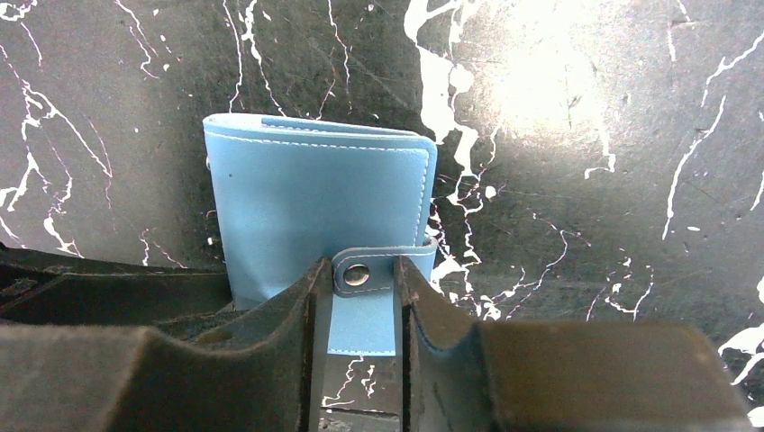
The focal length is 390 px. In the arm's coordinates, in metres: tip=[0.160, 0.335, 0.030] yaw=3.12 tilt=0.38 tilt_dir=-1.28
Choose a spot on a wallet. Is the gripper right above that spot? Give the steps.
Wallet: at (322, 184)
Going straight down, the gripper lands at: (362, 266)
Offset right in the image: about -0.013 m
Offset up in the image: about 0.034 m
Image right, in the arm's axes = (cos(yaw), sin(yaw)) = (cos(3.12), sin(3.12)) = (-1.000, 0.022)
Image up, in the arm's axes = (-sin(yaw), cos(yaw)) = (-0.022, -1.000)
Move = offset right * image right + offset up * image up = -0.013 * (-1.000, 0.022) + 0.034 * (-0.022, -1.000) = (0.012, -0.034) m
Goal = tip + move = (0.160, 0.335) + (0.012, -0.034) = (0.172, 0.301) m
Length of the move = sqrt(0.012^2 + (-0.034)^2) = 0.036 m
Lined up (within 0.02 m)? 0.036 >= 0.02, so no
